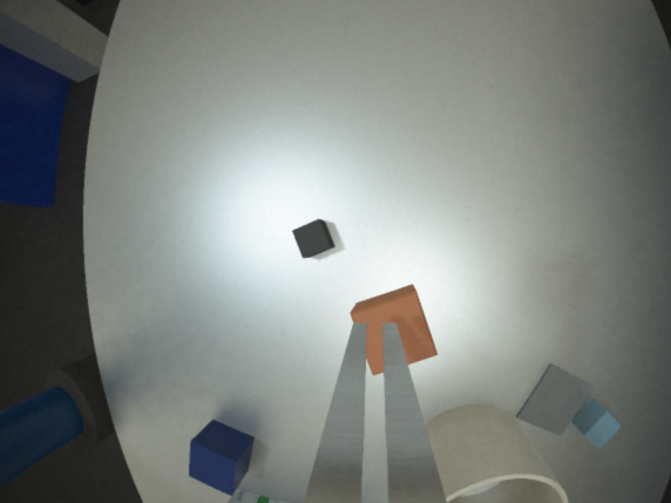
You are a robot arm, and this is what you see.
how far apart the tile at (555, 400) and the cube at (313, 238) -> 0.209 m.
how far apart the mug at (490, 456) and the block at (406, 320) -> 0.090 m.
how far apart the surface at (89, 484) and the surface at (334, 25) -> 2.077 m.
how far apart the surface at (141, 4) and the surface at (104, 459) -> 1.685 m.
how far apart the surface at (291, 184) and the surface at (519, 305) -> 0.175 m.
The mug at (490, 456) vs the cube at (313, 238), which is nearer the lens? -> The mug.
